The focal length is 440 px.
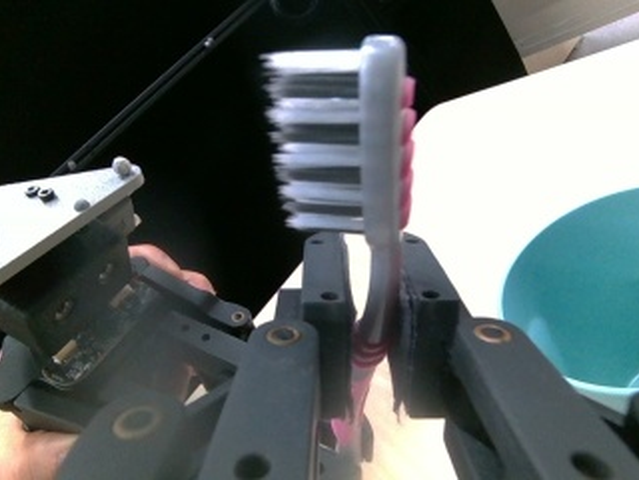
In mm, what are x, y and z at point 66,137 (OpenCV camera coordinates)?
(-643, -262, 1103)

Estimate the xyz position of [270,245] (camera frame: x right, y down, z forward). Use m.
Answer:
(-0.151, 0.015, 1.345)

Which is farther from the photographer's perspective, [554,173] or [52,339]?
[554,173]

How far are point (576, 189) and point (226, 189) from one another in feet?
3.475

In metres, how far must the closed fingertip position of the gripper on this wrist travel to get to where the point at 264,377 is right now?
0.056

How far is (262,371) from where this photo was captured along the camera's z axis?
2.42 inches

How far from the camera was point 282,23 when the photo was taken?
135.8cm

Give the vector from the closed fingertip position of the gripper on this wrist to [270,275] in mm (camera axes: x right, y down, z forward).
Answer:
(-161, 102, 1237)

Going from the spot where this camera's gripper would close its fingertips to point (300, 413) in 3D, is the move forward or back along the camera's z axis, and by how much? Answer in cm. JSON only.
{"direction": "back", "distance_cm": 5.8}

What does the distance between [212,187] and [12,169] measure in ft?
1.589

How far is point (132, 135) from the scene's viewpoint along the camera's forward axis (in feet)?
3.839

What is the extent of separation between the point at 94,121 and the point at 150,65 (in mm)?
218

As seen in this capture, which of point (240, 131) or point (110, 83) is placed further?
point (240, 131)

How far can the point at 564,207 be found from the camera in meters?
0.338

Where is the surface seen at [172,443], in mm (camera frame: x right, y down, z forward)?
(-17, 24, 51)

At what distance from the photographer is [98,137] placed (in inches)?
44.43

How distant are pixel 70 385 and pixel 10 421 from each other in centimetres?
3.1

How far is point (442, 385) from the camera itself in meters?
0.080

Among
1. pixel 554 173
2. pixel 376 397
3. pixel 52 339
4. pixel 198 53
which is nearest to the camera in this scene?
pixel 52 339

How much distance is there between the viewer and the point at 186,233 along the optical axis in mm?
1233

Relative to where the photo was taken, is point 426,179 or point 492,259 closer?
point 492,259

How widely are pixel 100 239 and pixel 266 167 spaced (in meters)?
1.209

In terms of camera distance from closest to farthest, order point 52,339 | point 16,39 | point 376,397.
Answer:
point 52,339
point 376,397
point 16,39

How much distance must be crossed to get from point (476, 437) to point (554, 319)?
0.466 ft

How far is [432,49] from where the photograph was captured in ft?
4.294

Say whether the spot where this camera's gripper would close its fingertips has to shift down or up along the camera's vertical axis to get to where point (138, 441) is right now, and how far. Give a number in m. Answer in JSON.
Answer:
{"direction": "down", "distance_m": 0.017}

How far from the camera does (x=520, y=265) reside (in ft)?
0.593
